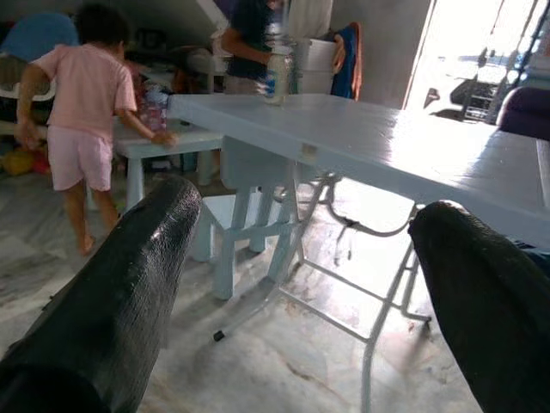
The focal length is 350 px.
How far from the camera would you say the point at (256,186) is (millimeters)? Around 1107 millimeters.
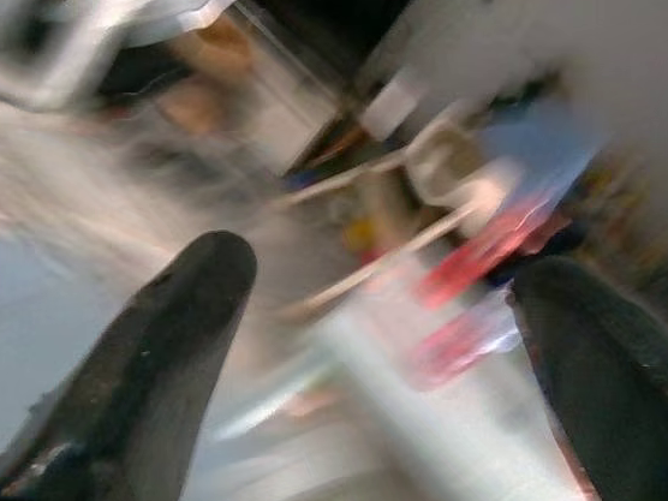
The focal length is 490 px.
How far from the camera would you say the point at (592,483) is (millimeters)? Around 76 millimeters.
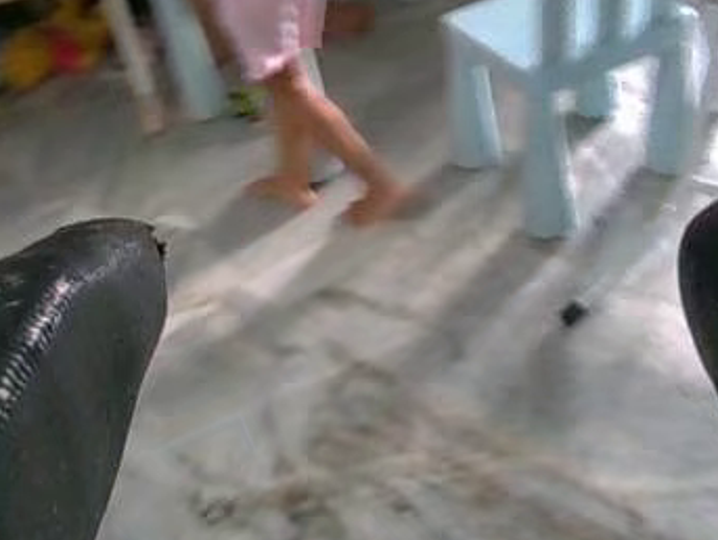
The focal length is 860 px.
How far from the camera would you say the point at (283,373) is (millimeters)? Around 1226 millimeters.
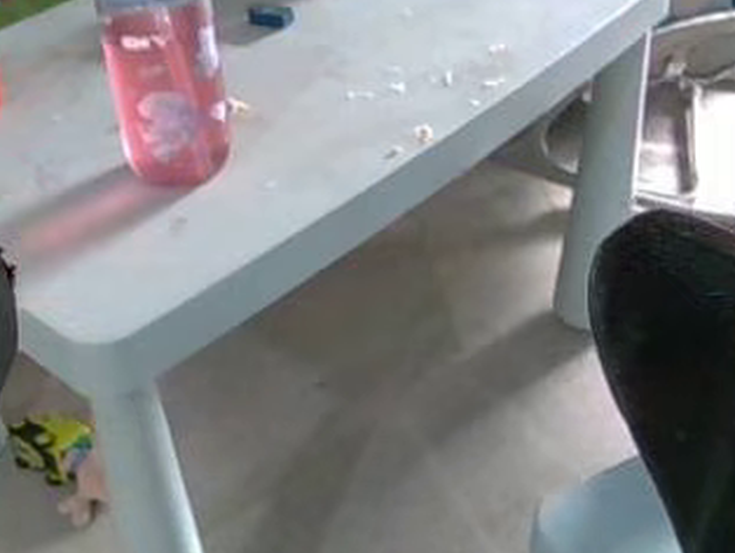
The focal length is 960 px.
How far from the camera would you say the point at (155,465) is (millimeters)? Around 656 millimeters.
